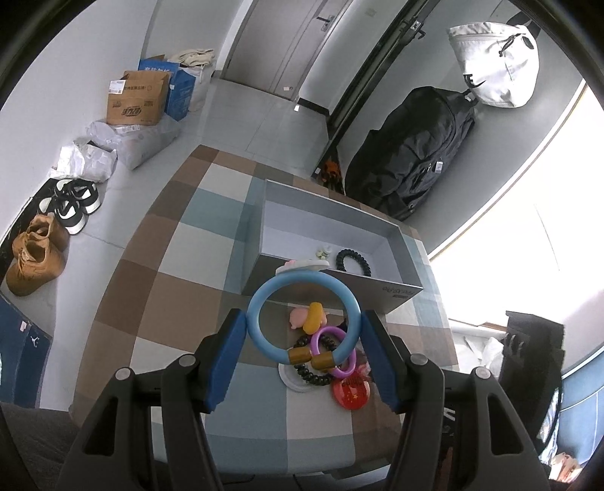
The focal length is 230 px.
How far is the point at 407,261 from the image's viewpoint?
0.257 meters

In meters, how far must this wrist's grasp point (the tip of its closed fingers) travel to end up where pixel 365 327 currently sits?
0.039

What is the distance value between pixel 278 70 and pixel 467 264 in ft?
7.666

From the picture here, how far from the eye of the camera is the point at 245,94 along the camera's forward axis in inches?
66.02

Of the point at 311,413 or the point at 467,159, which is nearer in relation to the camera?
the point at 311,413

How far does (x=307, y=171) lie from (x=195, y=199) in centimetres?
109.9

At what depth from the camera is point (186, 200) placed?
0.237 metres

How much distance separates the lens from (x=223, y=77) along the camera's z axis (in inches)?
69.58

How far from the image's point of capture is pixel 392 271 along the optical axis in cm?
27.7

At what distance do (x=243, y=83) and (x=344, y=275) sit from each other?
252.6 cm

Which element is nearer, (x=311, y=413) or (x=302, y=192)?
(x=311, y=413)

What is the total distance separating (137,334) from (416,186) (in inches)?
23.66

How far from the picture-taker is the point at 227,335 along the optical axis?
9.0cm

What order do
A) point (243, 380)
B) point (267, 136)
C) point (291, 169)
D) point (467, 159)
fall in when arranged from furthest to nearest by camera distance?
point (267, 136) → point (291, 169) → point (467, 159) → point (243, 380)

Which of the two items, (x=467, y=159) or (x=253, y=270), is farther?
(x=467, y=159)

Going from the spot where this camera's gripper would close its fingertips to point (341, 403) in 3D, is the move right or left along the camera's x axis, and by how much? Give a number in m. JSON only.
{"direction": "right", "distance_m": 0.035}

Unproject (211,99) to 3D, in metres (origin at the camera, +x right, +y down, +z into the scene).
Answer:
(-0.678, -1.197, 1.374)

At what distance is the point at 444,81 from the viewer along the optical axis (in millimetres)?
529

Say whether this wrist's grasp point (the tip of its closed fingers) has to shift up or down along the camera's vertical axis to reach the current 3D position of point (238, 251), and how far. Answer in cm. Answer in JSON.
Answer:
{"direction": "up", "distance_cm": 4.1}

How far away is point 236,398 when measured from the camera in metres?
0.149

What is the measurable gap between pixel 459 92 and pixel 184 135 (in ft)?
3.977

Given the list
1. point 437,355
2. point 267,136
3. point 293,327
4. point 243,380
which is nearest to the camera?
point 243,380

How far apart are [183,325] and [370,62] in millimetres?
2221

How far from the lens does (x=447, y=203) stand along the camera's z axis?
484 millimetres

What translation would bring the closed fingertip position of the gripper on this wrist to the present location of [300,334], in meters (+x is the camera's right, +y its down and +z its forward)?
(0.000, 0.036, 0.078)

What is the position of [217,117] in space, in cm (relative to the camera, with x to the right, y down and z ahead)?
(-54.1, -90.7, 123.6)

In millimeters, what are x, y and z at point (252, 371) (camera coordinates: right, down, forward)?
(-39, 91, 169)
